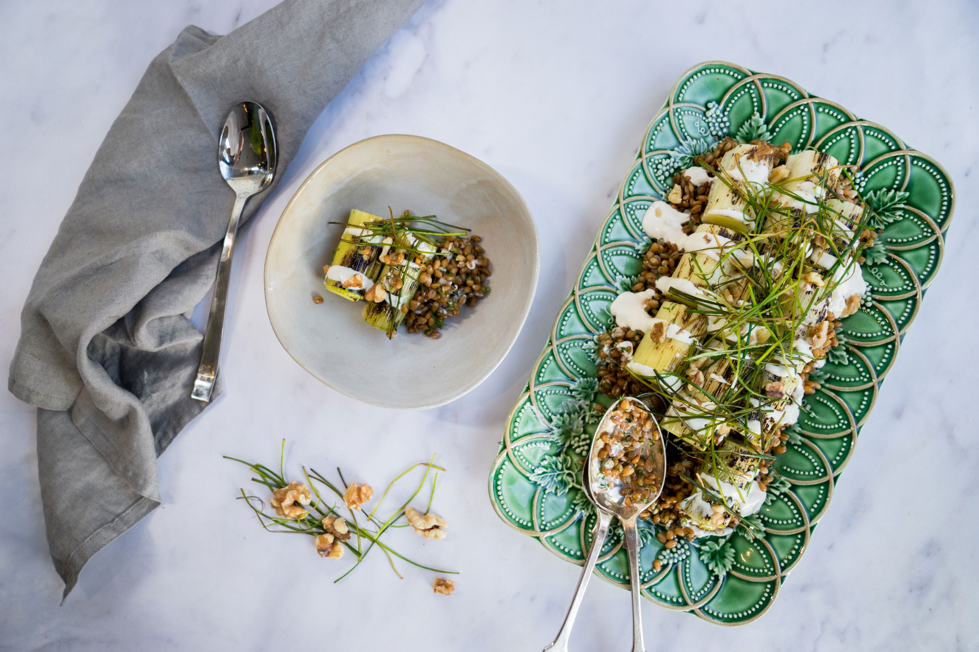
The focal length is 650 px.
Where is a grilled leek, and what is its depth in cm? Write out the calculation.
Position in the image: (397, 286)
Edge pixels: (377, 328), (419, 240)
Apparent span = √((419 − 377)² + (328 − 240)²) = 98 px
Actual span ≈ 6.5 cm
Distance from the camera = focal length × actual span / apparent span = 650 × 6.5 / 98 = 43.1 cm
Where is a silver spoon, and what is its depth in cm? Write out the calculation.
Position in the image: (247, 181)
Edge pixels: (203, 398), (253, 102)
Apparent span = √((253 − 203)² + (398 − 102)²) = 300 px
Actual span ≈ 20.7 cm
Distance from the camera = focal length × actual span / apparent span = 650 × 20.7 / 300 = 44.9 cm
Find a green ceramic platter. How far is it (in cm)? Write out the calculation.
Position in the image: (826, 413)
Edge pixels: (607, 578), (842, 108)
Apparent span = √((842 − 607)² + (578 − 108)²) = 525 px
Actual span ≈ 34.4 cm
Distance from the camera = focal length × actual span / apparent span = 650 × 34.4 / 525 = 42.6 cm
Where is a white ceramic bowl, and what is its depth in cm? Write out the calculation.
Position in the image: (340, 319)
Edge pixels: (336, 389), (463, 153)
Apparent span = √((463 − 336)² + (389 − 153)²) = 268 px
Actual span ≈ 18.0 cm
Distance from the camera = focal length × actual span / apparent span = 650 × 18.0 / 268 = 43.7 cm
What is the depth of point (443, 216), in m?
0.459
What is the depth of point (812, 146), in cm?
43.4
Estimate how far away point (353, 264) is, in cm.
42.9
